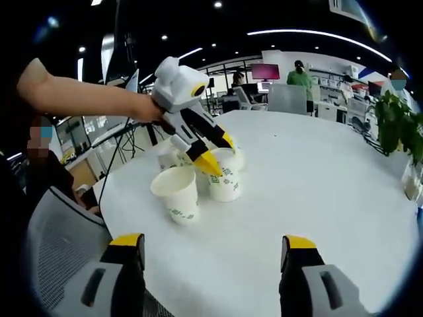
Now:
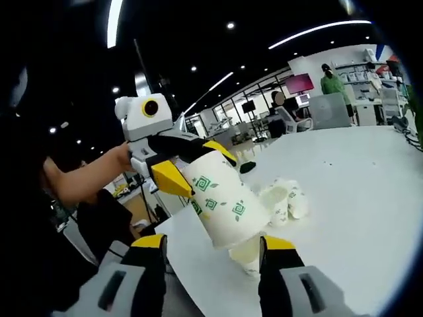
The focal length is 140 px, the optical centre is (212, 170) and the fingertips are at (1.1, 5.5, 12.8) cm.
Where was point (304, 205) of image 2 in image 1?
[242, 162]
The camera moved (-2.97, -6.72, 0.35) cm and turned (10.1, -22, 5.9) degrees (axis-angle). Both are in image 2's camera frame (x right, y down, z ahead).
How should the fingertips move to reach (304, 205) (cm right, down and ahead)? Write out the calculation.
Match in image 1: (242, 162)
Lens distortion: too large to triangulate
Depth by eye ≈ 27.3 cm
Right of the camera ≈ 22.1 cm
Down from the camera ≈ 8.6 cm
Offset = (right, down, depth) - fingertips = (22.1, 8.6, 27.3) - (1.1, 5.5, 12.8) = (21.0, 3.1, 14.5) cm
If I closed now, would that point be between the fingertips? no
